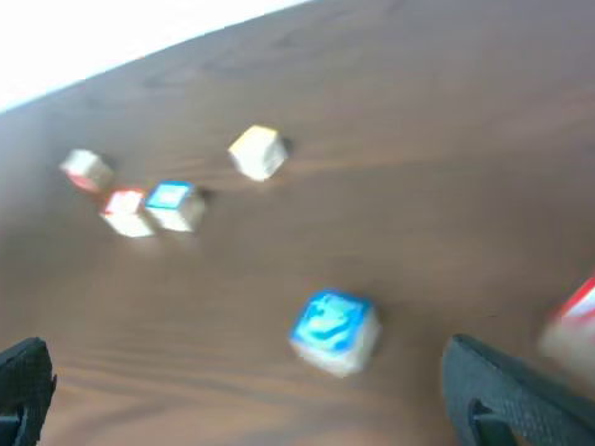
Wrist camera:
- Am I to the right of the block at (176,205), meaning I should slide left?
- Yes
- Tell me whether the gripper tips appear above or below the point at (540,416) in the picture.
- The gripper tips appear above the point at (540,416) in the picture.
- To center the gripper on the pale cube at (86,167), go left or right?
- I'd say left.
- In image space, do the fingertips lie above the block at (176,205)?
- No.
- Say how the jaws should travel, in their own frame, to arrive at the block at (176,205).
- It's 5.4 cm left, 5.3 cm down and 23.3 cm forward in the gripper's frame.
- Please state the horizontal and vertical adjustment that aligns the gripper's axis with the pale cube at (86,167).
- Move 16.8 cm left and 5.5 cm down.
